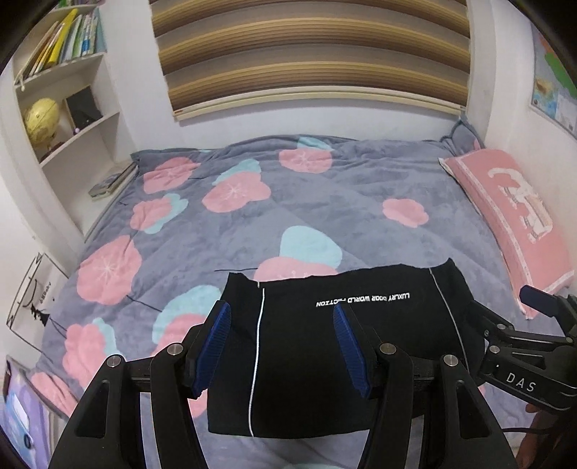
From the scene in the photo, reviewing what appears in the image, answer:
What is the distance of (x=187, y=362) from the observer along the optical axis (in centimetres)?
6.9

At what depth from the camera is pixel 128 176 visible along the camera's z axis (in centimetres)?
89.1

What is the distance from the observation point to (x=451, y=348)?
29.5 cm

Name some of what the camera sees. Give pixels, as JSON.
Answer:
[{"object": "shelf", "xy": [72, 119]}, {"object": "globe", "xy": [42, 119]}]

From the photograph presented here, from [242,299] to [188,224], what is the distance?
0.378 metres

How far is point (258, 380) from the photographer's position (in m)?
0.316

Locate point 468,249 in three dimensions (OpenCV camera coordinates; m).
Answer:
(0.537, 0.015, 0.493)

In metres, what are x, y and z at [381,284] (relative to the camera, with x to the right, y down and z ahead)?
(0.180, 0.074, 0.389)

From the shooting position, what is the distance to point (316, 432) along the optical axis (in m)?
0.254

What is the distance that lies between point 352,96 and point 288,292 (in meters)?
0.806

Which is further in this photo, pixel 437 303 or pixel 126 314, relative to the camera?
pixel 126 314

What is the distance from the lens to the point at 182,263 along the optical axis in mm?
564

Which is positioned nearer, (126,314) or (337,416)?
(337,416)

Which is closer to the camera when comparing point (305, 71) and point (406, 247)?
point (406, 247)

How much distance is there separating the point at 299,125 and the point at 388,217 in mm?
569

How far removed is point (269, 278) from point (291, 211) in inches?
9.13

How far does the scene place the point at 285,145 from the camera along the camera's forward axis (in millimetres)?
889

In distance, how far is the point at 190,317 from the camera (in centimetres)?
45.3
